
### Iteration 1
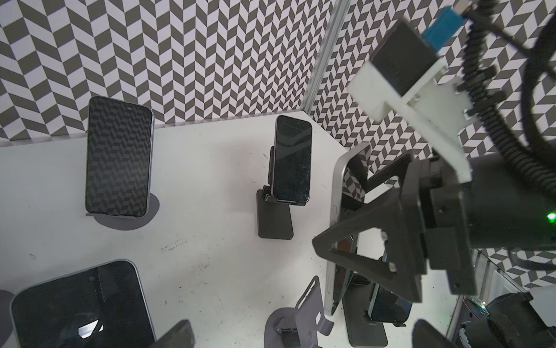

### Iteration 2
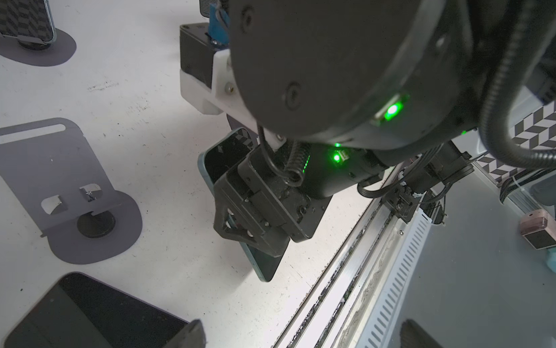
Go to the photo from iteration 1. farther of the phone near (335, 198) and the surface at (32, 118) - The surface at (32, 118)
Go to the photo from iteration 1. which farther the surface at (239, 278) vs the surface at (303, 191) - The surface at (303, 191)
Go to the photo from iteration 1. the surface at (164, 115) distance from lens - 22.7 in
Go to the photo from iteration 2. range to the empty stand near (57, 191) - 8.7 in
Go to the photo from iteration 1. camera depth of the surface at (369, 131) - 28.8 in
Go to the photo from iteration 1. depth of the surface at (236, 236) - 16.2 in
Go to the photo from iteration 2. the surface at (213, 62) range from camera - 5.9 in
